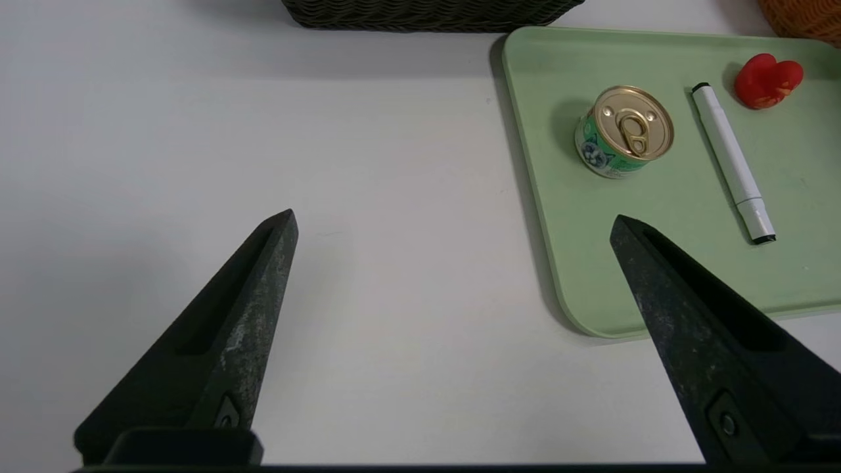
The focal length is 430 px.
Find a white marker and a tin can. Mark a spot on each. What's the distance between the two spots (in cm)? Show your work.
White marker: at (728, 161), depth: about 35.5 cm
Tin can: at (624, 131), depth: about 31.3 cm
Offset in the image plane: about 11.1 cm
Depth offset = 35.5 - 31.3 = 4.2 cm
Distance = sqrt(offset in the image plane^2 + depth offset^2) = sqrt(11.1^2 + 4.2^2) = 11.9 cm
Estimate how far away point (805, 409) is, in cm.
6.5
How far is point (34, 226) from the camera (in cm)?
25.1
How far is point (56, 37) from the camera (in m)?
0.298
